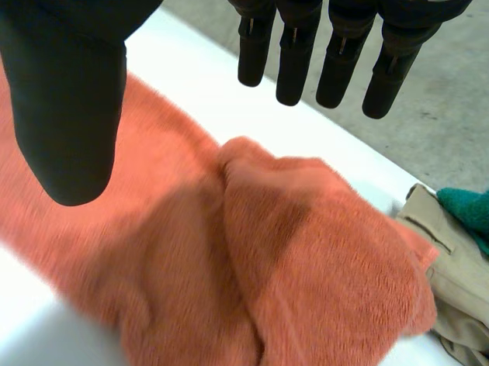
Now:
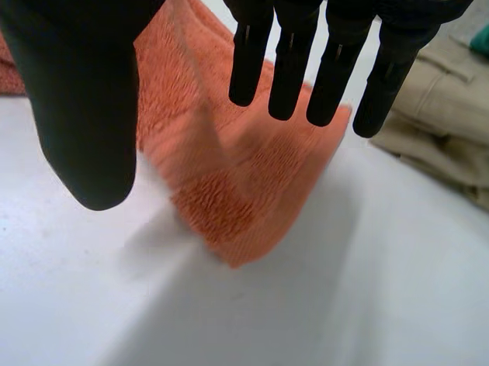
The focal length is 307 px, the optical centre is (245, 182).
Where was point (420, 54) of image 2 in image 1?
[415, 218]
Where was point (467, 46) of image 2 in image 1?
[439, 204]
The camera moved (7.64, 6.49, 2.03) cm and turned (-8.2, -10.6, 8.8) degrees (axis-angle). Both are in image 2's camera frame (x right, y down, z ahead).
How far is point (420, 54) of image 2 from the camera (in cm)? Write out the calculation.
Same point in image 1: (415, 218)
Lens distortion: small
Corrected for the turn = (415, 218) rotated by (8.2, 10.6, -8.8) degrees = (499, 141)
Parallax in y = 141 - 54 = 87 px
Pixels from centre = 141 - 182 = -41 px
Depth = (focal length × move down - pixels from centre × move ahead) / parallax = (307 × 6.49 - (-41) × 2.03) / 87 = (1992.43 - (-83.23)) / 87 = 2075.66 / 87 = 23.9 cm
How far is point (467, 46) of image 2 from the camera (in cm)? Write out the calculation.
Same point in image 1: (439, 204)
Lens distortion: small
Corrected for the turn = (439, 204) rotated by (8.2, 10.6, -8.8) degrees = (530, 120)
Parallax in y = 120 - 46 = 74 px
Pixels from centre = 120 - 182 = -62 px
Depth = (focal length × move down - pixels from centre × move ahead) / parallax = (307 × 6.49 - (-62) × 2.03) / 74 = (1992.43 - (-125.86)) / 74 = 2118.29 / 74 = 28.6 cm
